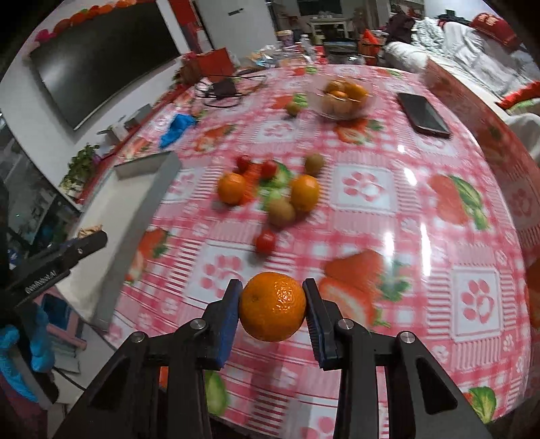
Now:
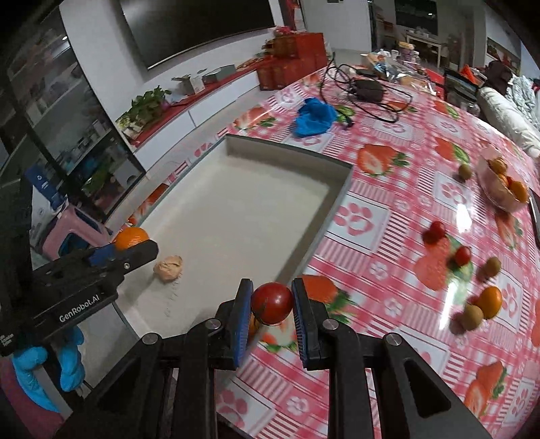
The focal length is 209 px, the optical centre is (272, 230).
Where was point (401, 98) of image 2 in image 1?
[258, 81]
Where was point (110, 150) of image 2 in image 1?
[60, 213]
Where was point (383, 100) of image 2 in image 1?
[239, 91]
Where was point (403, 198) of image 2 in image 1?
[220, 155]
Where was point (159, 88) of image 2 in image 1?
[88, 145]
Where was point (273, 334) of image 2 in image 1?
[131, 273]
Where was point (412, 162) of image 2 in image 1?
[240, 126]
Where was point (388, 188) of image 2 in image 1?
[212, 153]
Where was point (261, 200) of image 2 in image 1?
[132, 199]
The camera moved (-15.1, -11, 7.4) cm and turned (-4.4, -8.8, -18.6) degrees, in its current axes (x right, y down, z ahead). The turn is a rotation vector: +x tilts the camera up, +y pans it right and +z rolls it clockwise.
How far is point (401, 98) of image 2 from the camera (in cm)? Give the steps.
Same point in image 1: (258, 81)
Lens distortion: too large to triangulate
Estimated depth ≈ 38.0 cm
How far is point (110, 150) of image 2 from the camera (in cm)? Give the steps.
Same point in image 1: (60, 213)
Lens distortion: too large to triangulate
Estimated depth ≈ 99.2 cm
